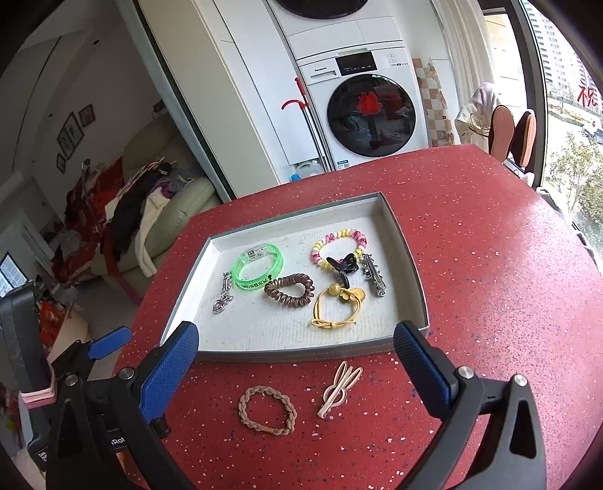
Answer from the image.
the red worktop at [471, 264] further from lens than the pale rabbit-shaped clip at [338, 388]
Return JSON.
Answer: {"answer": true}
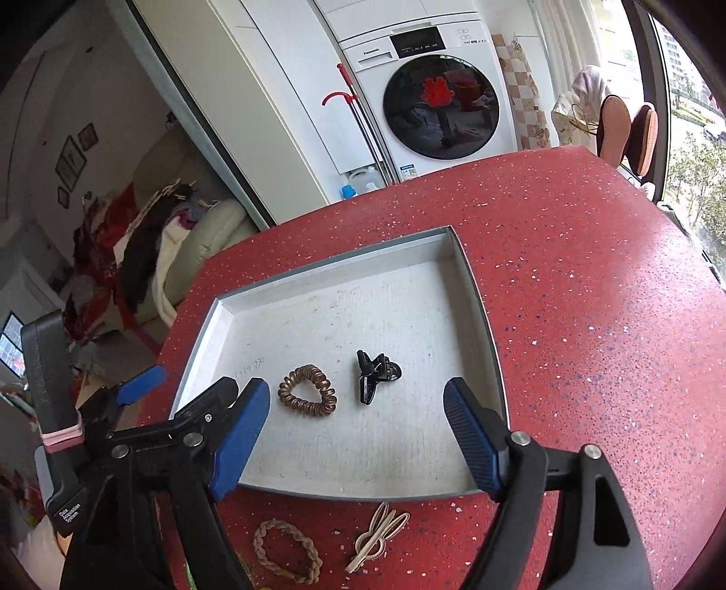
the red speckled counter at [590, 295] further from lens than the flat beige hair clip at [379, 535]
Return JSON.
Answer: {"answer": true}
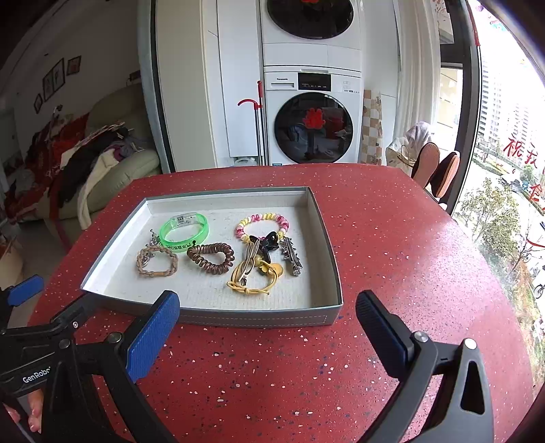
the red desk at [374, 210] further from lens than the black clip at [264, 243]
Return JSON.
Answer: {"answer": true}
